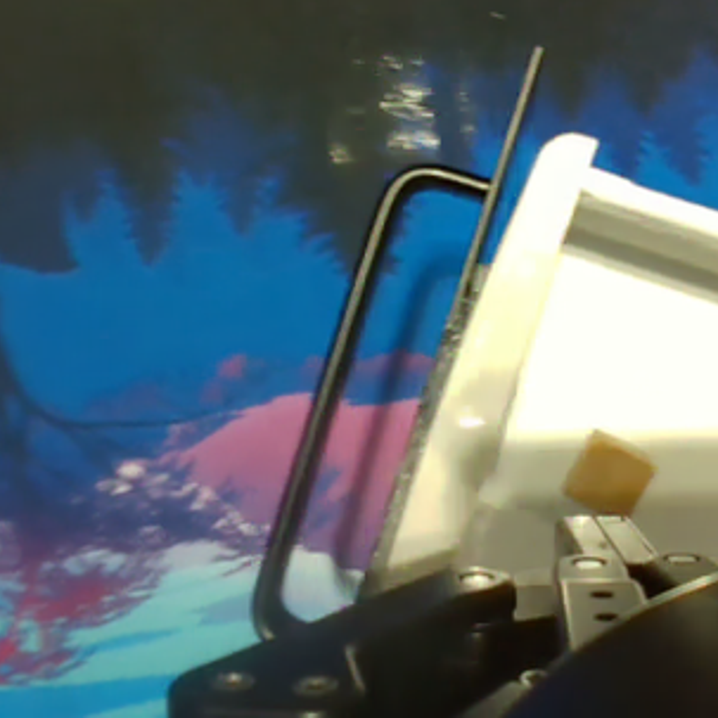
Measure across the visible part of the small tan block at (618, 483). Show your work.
Real span ≈ 2.1 cm
Opposite edges: (578, 460), (642, 497)
Span in pixels = sqrt((642 - 578)^2 + (497 - 460)^2) = 74 px
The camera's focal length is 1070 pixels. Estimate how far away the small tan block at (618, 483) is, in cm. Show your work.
Distance from the camera = focal length * real span / span in pixels = 1070 * 2.1 / 74 = 30.4 cm
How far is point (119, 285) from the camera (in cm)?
43.1
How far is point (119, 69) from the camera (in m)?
0.426
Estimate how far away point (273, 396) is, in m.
0.431
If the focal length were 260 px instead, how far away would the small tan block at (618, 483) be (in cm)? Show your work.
Distance from the camera = focal length * real span / span in pixels = 260 * 2.1 / 74 = 7.4 cm
